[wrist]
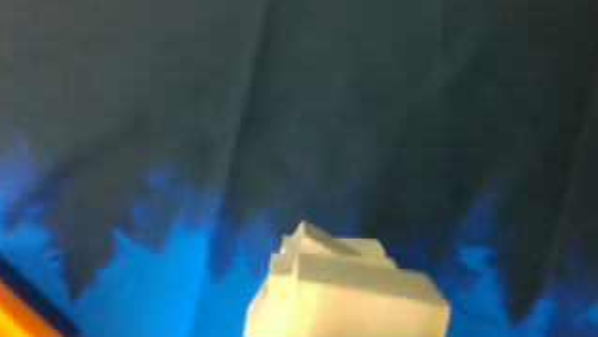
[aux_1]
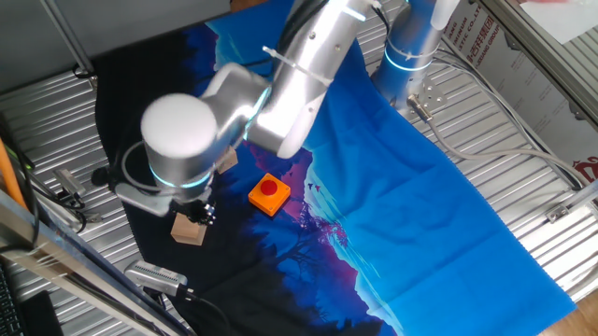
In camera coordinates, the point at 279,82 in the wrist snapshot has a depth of 54 cm.
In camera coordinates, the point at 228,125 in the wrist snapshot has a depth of 54 cm.
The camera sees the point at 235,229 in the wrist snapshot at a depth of 55 cm.
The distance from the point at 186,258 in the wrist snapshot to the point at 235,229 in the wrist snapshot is 4 cm.
